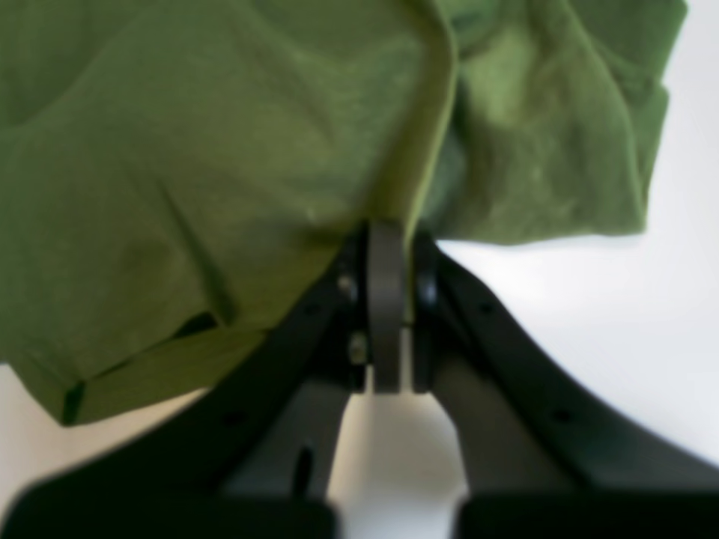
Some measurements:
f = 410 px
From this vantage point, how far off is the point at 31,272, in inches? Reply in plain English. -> From where the picture was taken, the point at 31,272 is about 5.6 inches away.
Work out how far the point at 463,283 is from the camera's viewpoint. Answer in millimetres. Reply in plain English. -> The point at 463,283 has a depth from the camera of 90 millimetres.
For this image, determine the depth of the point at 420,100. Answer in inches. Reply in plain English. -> The distance between the lens and the point at 420,100 is 4.8 inches.
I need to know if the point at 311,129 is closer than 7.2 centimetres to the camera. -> No.
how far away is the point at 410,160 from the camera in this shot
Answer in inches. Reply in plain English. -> The depth of the point at 410,160 is 4.8 inches.
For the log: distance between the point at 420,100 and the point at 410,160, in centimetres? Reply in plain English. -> In the real scene, the point at 420,100 and the point at 410,160 are separated by 1.9 centimetres, point to point.
